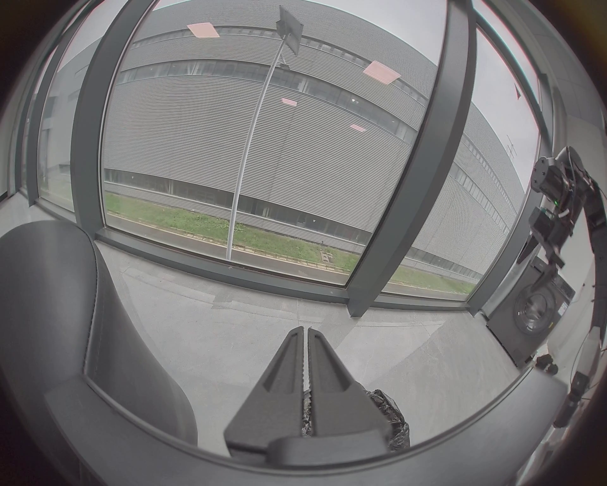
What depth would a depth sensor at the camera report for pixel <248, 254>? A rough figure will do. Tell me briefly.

The range from the camera to pixel <248, 254> is 72 cm.

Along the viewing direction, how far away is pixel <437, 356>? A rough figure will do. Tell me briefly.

Pixel <437, 356> has a depth from the camera of 61 cm.

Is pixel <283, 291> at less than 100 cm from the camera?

yes

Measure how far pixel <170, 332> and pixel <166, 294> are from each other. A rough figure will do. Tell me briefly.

In the real scene, pixel <170, 332> and pixel <166, 294> are separated by 17 cm, point to point.

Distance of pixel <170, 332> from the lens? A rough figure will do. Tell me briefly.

Along the camera's viewing axis, pixel <170, 332> is 40 cm out.

